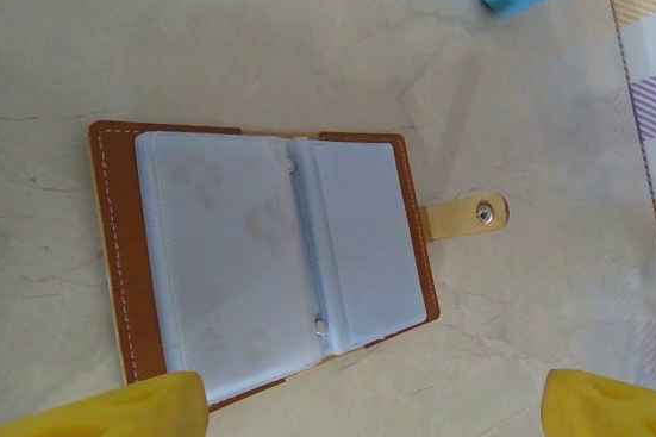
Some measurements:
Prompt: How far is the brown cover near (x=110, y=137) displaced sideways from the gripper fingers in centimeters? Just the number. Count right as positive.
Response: -8.6

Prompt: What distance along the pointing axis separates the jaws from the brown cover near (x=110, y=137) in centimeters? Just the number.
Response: 8.1

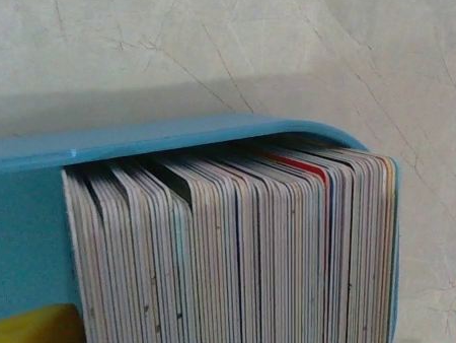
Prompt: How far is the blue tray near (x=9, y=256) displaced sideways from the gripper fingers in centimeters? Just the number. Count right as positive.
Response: -7.4

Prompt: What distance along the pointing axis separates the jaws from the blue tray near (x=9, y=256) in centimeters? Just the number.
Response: 2.2

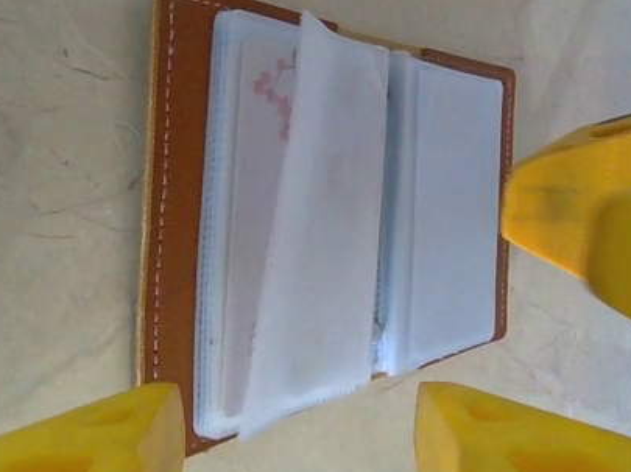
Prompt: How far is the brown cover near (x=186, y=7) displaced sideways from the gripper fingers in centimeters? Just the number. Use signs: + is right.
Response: -2.3

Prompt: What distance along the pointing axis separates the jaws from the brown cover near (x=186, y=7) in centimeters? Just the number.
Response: 6.2

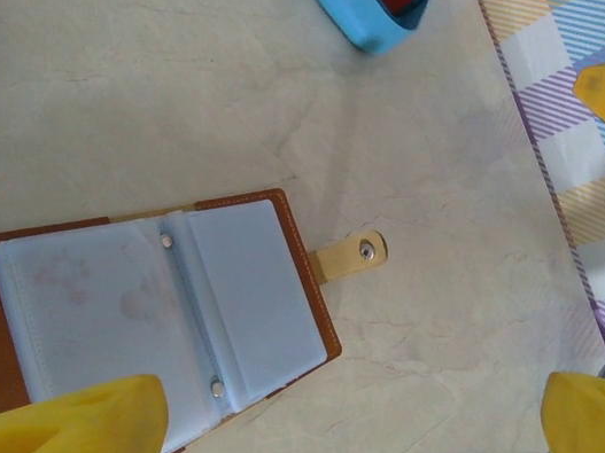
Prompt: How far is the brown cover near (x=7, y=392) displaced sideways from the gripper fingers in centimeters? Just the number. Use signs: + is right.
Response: -11.5

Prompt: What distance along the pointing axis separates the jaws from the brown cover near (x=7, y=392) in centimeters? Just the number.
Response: 4.2

